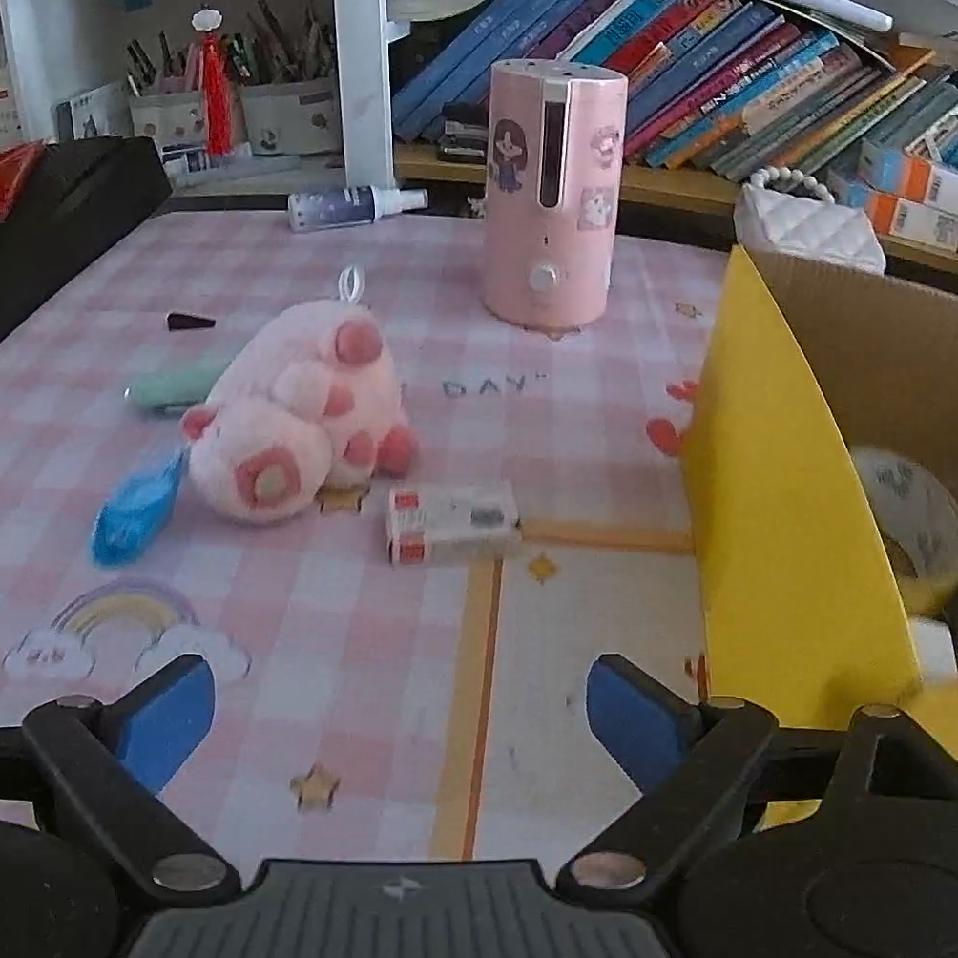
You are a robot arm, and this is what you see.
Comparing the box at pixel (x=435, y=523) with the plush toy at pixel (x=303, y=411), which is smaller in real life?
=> The box
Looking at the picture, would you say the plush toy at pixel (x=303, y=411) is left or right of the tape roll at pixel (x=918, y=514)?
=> Left
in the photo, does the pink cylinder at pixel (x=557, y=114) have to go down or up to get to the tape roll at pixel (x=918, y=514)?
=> Down
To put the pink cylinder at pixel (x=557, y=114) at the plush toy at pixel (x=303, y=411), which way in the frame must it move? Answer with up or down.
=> Down
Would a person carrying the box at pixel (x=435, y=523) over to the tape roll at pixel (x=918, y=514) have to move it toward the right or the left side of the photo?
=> Right
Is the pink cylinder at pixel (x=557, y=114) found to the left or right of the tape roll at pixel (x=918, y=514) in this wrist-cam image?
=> Left
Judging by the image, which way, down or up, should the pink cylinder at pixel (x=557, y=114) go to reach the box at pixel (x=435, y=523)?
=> Down
